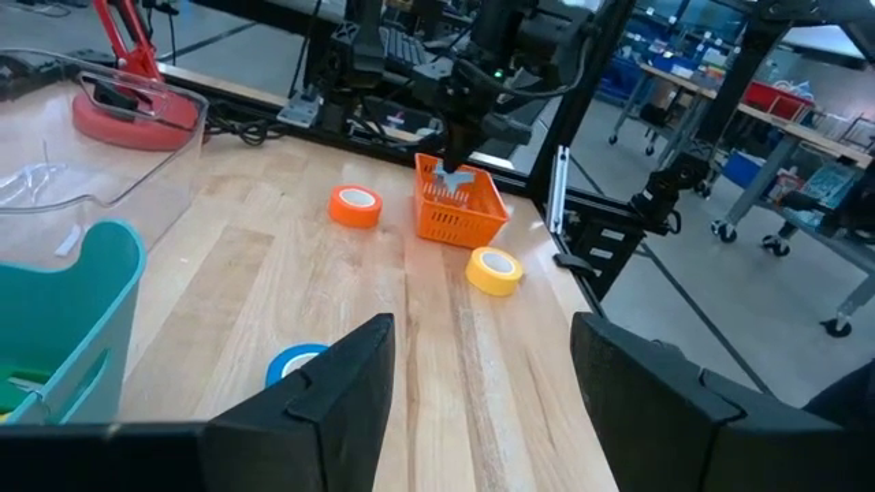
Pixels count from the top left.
From the camera's perspective, if the gripper moves sideways to knock the orange-red tape roll aside, is the gripper side closest to the orange-red tape roll its left or right?
left
If the yellow tape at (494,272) were packed so it is in the same image column as the orange-red tape roll, would that mean pushing it left?
yes
